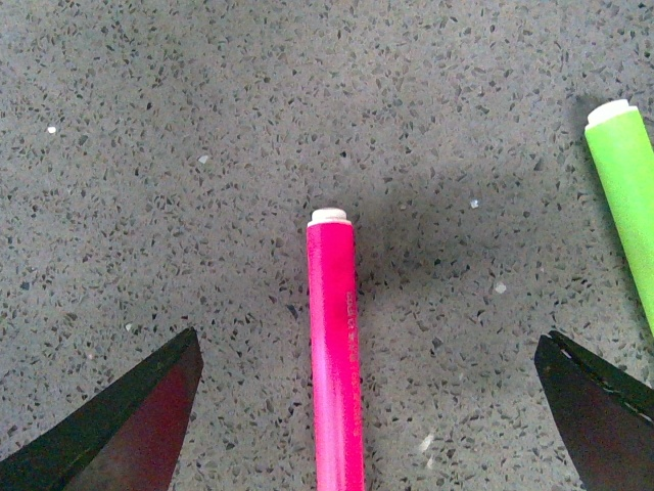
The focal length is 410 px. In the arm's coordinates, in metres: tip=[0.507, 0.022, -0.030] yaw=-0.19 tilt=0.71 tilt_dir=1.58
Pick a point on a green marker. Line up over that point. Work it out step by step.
Green marker: at (622, 193)
Spot straight below the gripper: (368, 335)
Error right in the image ≈ 0.077 m
Error up in the image ≈ 0.044 m
Image right, in the arm's axes = (cos(yaw), sin(yaw)) = (cos(-0.19), sin(-0.19)) = (0.982, -0.189)
Image up, in the arm's axes = (-sin(yaw), cos(yaw)) = (0.189, 0.982)
Move = error right × image right + error up × image up = 0.077 × (0.982, -0.189) + 0.044 × (0.189, 0.982) = (0.084, 0.029) m
Target = tip + move = (0.507, 0.022) + (0.084, 0.029) = (0.591, 0.051) m
Distance to move = √(0.084² + 0.029²) = 0.089 m
Lined up before the move (within 0.02 m)? 0.089 ≥ 0.02, so no
